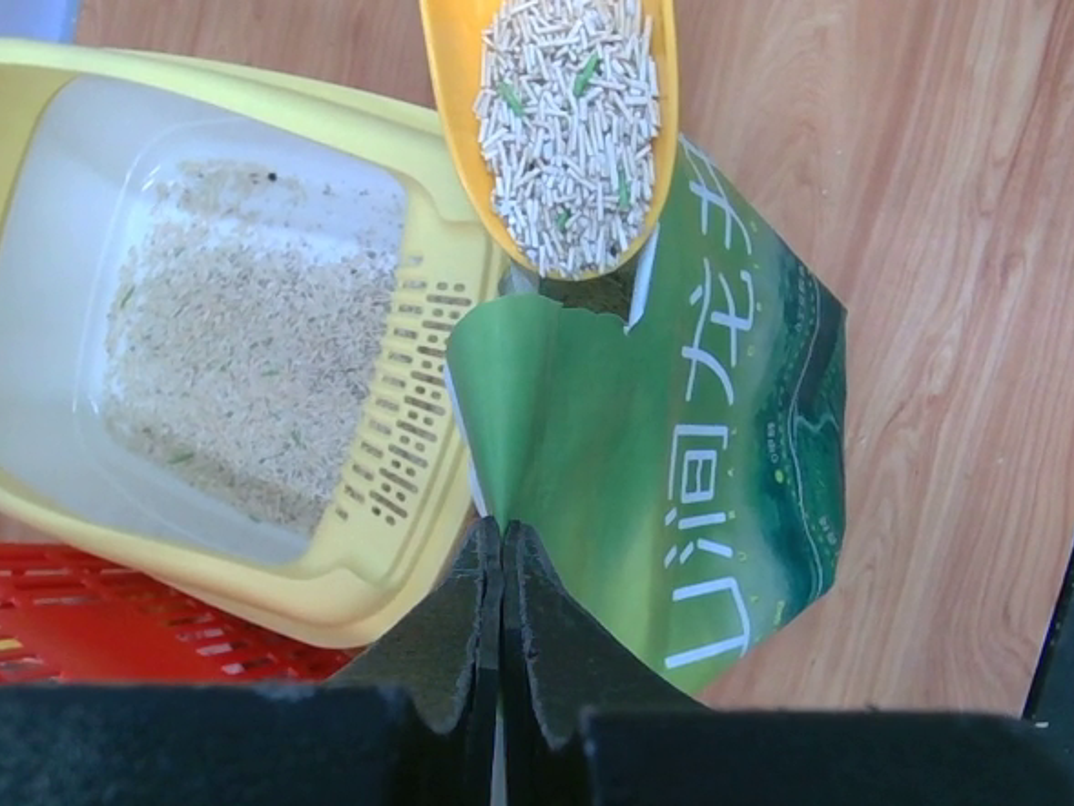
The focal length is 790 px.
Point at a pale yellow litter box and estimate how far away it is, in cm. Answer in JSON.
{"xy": [62, 119], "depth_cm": 49.1}
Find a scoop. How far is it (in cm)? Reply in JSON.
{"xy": [449, 53], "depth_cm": 19.5}
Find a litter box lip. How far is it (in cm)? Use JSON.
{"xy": [332, 609], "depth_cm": 38.8}
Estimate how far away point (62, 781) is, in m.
0.031
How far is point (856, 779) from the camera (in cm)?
3.1
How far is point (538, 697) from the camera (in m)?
0.072
